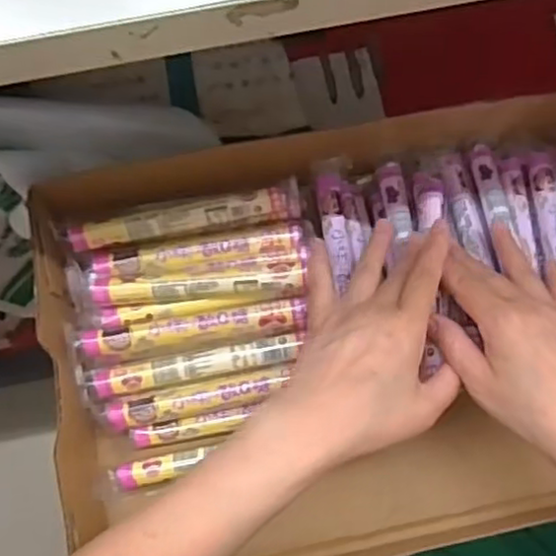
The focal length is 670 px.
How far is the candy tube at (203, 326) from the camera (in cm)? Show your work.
Edge pixels: (76, 350), (306, 314)
Actual size ≈ 15.2 cm
Size in pixels = sqrt((306 - 76)^2 + (350 - 314)^2) = 233 px
Distance from the camera = focal length * actual size / size in pixels = 670 * 15.2 / 233 = 43.7 cm
